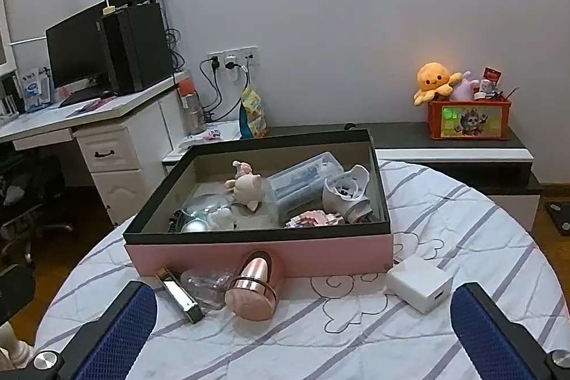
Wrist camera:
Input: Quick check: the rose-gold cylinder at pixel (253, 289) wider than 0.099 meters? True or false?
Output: False.
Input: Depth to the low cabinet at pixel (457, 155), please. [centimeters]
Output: 117.4 centimeters.
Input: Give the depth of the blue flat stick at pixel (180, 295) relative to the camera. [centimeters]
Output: 31.3 centimeters.
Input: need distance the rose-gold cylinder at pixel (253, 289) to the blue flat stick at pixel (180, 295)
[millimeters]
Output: 82 millimeters.
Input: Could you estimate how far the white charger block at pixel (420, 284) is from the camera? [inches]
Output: 11.2 inches.
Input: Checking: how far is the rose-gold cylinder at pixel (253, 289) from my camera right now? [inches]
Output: 11.3 inches.
